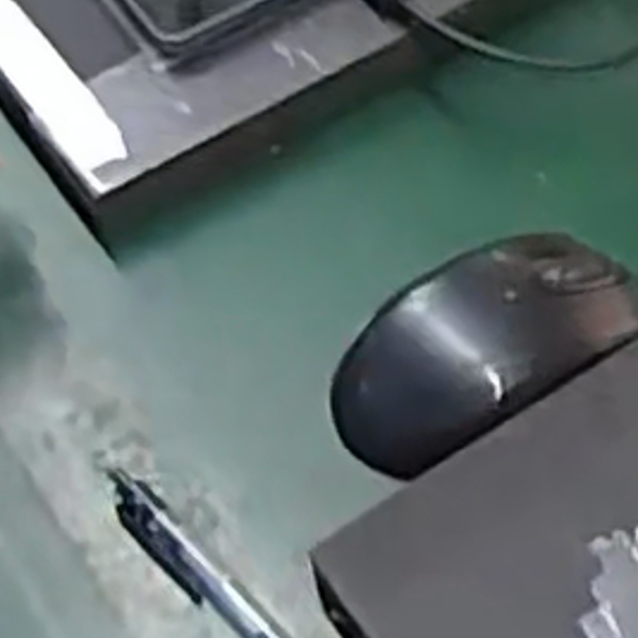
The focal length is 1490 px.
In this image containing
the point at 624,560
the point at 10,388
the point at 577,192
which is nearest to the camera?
the point at 624,560

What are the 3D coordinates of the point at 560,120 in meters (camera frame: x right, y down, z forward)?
(0.091, -0.074, 0.563)

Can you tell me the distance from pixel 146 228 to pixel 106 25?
3.13 inches

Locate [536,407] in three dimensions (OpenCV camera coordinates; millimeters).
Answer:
(68, 28, 465)

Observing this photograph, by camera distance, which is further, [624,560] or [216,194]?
[216,194]

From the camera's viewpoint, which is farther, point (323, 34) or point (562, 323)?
point (323, 34)

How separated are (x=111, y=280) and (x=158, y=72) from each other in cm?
7.7

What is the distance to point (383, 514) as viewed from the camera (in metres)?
0.455

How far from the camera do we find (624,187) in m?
0.565

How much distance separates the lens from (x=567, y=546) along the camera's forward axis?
0.443 m

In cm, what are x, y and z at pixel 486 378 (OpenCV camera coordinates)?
(5.4, 1.9, 47.8)

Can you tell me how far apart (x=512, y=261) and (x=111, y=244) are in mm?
144

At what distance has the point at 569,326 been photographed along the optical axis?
1.582ft

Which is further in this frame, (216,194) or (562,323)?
(216,194)

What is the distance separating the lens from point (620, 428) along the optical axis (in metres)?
0.462

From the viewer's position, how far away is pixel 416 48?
55.7 centimetres

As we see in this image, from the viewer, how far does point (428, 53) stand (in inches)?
21.99

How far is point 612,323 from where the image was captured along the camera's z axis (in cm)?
48.6

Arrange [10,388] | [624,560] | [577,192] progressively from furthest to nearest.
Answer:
[577,192]
[10,388]
[624,560]

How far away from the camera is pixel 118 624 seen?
0.457 m

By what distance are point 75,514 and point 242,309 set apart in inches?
4.21

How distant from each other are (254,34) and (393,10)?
52mm

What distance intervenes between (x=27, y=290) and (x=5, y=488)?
7.8 centimetres
